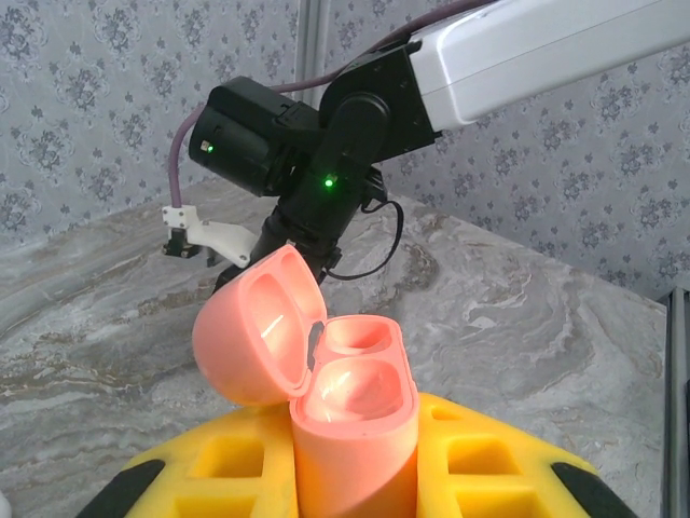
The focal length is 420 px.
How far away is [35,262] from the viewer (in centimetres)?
49.4

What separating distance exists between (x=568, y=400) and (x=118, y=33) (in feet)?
2.247

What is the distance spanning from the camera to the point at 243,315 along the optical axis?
0.061 metres

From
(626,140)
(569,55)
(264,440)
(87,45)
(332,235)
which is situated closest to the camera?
(264,440)

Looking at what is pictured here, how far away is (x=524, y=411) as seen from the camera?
1.371ft

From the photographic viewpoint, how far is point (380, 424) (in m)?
0.064

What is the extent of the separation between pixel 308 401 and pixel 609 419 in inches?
18.35

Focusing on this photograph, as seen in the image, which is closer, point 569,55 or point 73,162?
point 569,55

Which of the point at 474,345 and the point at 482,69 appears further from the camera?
the point at 474,345

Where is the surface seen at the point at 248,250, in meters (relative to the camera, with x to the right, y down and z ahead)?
(-0.082, -0.007, 0.343)

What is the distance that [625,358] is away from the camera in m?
0.499

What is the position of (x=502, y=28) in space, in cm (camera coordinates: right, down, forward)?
(8.2, -12.4, 22.5)

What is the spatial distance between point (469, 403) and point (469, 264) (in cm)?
24.7

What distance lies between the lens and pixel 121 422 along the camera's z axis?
13.83 inches

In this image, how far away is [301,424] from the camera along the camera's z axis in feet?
0.210

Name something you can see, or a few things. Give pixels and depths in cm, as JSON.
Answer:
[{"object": "pink charging case", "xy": [350, 432], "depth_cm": 6.2}]

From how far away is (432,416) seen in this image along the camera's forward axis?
0.261 feet

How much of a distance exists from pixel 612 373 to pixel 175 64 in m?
0.706
